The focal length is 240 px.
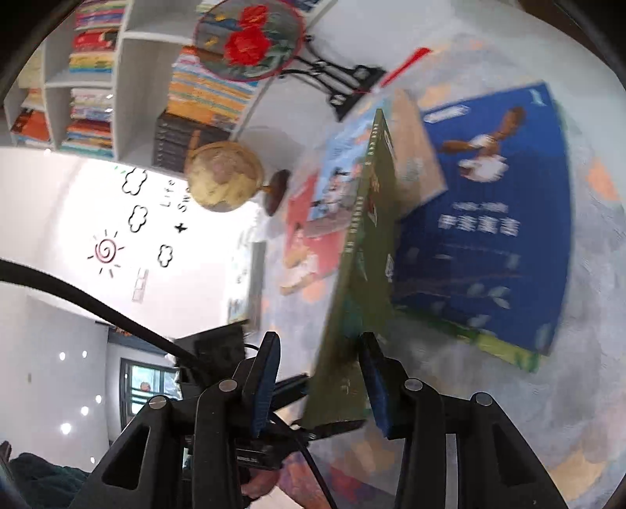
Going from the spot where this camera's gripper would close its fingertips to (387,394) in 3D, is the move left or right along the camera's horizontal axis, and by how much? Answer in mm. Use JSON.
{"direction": "right", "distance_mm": 23}

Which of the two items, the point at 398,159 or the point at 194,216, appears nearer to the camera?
the point at 398,159

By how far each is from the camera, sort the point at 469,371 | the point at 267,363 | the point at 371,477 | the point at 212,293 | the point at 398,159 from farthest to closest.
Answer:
the point at 212,293, the point at 398,159, the point at 371,477, the point at 469,371, the point at 267,363

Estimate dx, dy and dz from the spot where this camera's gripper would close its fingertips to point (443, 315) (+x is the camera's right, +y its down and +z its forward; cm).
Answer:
(9.9, -0.6, 4.1)

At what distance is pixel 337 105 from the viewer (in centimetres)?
41.2

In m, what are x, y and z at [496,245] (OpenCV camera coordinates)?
(0.132, -0.023, 0.140)

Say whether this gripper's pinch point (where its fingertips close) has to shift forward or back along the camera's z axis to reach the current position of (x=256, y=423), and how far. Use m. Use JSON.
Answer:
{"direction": "back", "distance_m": 0.063}

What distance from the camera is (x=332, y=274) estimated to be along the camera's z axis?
325mm

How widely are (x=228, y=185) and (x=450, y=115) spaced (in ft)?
1.52

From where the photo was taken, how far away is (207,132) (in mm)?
541

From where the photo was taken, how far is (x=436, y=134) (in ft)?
0.66

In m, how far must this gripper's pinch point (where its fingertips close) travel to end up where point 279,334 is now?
0.30

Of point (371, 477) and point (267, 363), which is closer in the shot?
point (267, 363)

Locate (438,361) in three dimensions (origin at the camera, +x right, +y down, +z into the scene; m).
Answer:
(0.099, 0.069, 0.170)

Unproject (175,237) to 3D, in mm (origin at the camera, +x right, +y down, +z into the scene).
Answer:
(-1090, -310, 1638)

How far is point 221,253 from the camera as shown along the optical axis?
72.32 inches

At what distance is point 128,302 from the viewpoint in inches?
52.35

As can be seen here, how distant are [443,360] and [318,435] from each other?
112 millimetres

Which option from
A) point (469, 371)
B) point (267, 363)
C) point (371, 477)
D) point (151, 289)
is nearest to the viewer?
point (267, 363)

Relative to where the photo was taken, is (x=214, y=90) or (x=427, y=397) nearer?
(x=427, y=397)

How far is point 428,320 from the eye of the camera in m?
0.19

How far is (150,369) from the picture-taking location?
11.121ft

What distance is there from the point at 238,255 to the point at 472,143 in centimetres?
84.2

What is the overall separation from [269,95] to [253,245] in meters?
0.36

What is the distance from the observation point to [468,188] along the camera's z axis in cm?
16.5

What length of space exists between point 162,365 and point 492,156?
480.0cm

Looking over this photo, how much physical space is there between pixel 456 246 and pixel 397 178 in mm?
110
